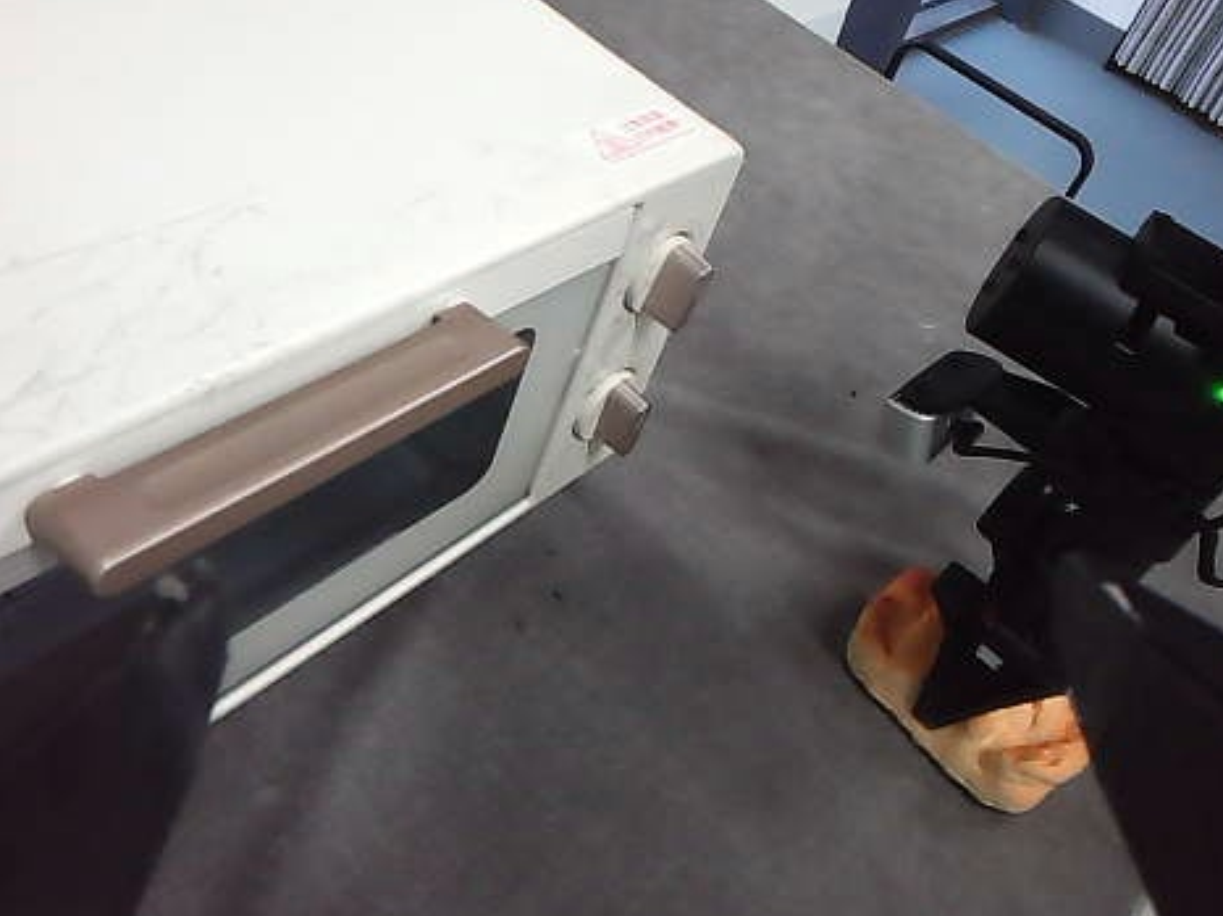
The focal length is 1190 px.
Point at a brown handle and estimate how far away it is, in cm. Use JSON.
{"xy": [119, 528], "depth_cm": 26.5}
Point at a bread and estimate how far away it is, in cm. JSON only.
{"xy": [1011, 754], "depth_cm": 48.4}
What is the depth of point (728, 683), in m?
0.521
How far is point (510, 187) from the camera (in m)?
0.388
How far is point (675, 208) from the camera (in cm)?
44.0
